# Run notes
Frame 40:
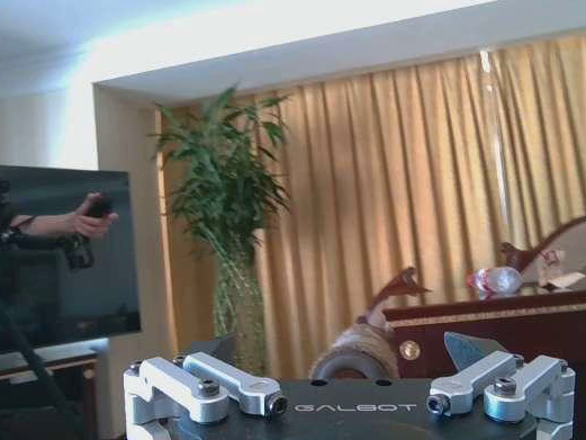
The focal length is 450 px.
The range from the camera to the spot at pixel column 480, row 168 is 3.03 m.
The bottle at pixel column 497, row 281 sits 1.07 m from the camera.
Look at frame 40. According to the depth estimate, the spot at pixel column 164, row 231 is 3.48 m from the camera.
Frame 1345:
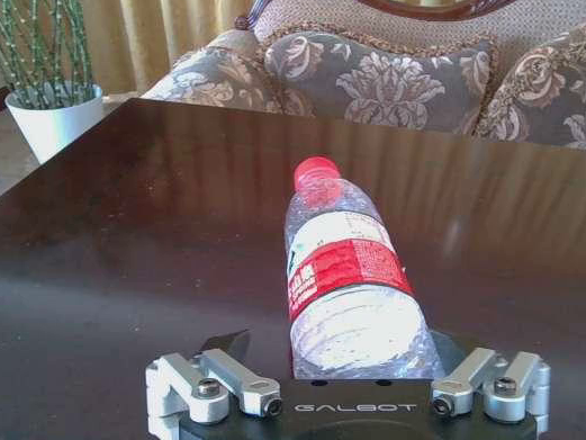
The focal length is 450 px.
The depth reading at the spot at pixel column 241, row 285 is 0.28 m.
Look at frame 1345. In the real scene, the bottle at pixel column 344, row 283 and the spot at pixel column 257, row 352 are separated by 0.07 m, point to point.
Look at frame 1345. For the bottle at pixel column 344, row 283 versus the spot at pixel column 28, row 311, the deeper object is the spot at pixel column 28, row 311.
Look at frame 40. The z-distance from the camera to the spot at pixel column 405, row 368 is 1.00 m.
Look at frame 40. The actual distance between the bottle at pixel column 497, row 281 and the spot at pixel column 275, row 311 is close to 2.34 m.
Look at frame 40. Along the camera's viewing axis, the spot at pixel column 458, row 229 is 3.03 m out.
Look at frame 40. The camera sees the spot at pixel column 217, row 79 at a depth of 3.04 m.
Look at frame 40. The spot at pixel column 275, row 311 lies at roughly 3.26 m from the camera.
